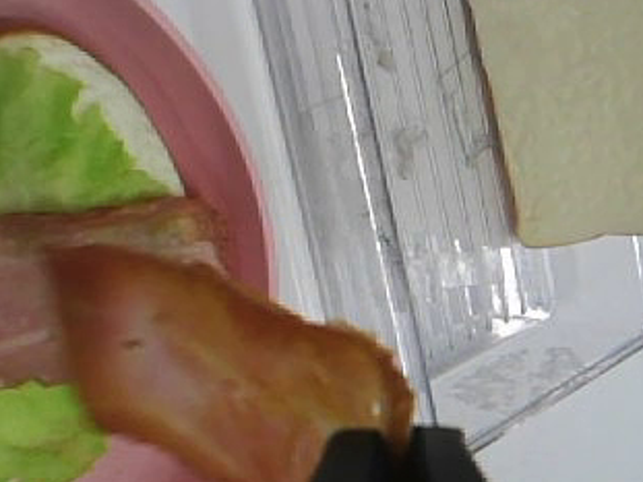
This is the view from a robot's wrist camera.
Estimate the real-world distance between the spot at 366,470 and the spot at 317,123. Give it in cm.
Answer: They're about 25.9cm apart.
For this photo, is the spot at 391,435 or the spot at 284,290 closer to the camera?
Answer: The nearer one is the spot at 391,435.
If I drew a straight line from the spot at 52,218 to the spot at 284,290, how long would it be, in cm?
Answer: About 10.1cm, straight-line.
What is the depth value of the spot at 317,123, in cm?
Answer: The depth is 35.4cm.
How far from the camera would you say the spot at 366,470 is, in cm?
Answer: Estimated at 10.4cm.
Determine whether the spot at 569,172 is located at a distance greater than 60cm from the camera.
Answer: No
Give the depth of the spot at 52,218 relative to the camera. Give it in cm.
Answer: Close to 26.7cm.
